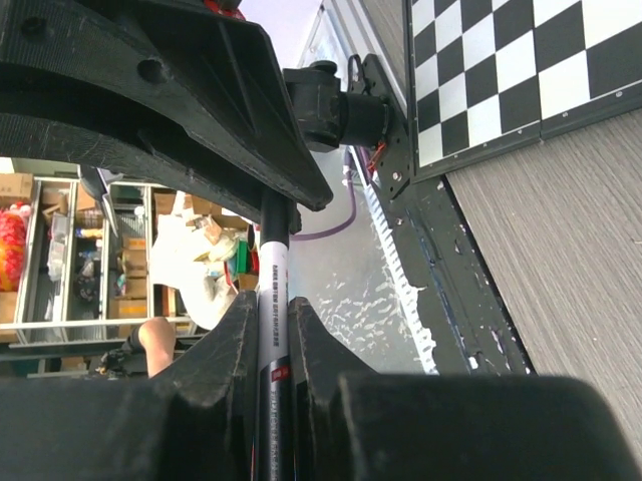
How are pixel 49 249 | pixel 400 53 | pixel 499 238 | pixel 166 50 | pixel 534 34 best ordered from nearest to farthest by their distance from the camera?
pixel 166 50
pixel 534 34
pixel 499 238
pixel 400 53
pixel 49 249

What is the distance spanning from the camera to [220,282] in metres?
3.358

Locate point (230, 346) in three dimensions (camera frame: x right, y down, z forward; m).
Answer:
(-0.020, 0.023, 0.092)

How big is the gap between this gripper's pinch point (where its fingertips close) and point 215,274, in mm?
3330

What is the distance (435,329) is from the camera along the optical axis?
463 millimetres

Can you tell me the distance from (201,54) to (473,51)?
312 mm

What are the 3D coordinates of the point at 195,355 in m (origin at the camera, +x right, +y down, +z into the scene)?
(-0.026, 0.023, 0.086)

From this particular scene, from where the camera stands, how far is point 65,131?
0.450ft

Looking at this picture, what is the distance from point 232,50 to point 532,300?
1.016 feet

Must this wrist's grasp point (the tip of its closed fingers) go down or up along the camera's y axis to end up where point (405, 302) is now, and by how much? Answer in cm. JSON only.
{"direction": "down", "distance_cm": 5.1}

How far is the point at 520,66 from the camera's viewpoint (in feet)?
1.155

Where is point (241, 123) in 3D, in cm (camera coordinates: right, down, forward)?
(-2.9, -4.2, 15.6)

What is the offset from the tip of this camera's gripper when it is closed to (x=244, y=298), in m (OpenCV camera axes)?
(-0.008, -0.002, -0.018)

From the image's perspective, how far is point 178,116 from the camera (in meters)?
0.144

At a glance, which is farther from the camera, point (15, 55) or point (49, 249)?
point (49, 249)

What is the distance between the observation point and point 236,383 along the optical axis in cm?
7.0

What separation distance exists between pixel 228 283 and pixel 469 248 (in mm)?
3038

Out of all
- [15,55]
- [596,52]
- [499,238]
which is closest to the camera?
[15,55]

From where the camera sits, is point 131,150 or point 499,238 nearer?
point 131,150

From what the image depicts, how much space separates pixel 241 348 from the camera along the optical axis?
0.091 meters

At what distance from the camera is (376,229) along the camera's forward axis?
1.860 feet

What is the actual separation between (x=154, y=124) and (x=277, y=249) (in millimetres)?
66

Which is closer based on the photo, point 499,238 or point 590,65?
point 590,65

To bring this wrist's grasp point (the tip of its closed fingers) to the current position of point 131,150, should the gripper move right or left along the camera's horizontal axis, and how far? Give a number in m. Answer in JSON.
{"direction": "left", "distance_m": 0.052}

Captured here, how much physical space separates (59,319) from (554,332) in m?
3.965

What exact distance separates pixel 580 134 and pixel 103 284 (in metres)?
3.985

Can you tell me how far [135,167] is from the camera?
15.8 centimetres
